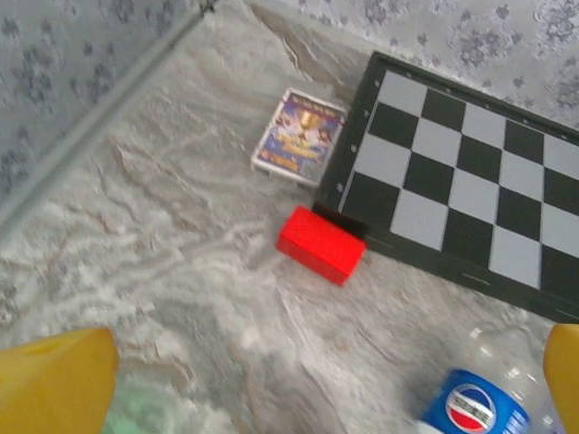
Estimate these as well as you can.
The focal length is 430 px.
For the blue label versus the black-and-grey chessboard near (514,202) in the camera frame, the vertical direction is down.
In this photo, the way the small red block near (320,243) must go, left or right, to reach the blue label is right.
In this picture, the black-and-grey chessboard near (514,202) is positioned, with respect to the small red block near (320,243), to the right.
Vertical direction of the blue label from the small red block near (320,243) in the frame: down
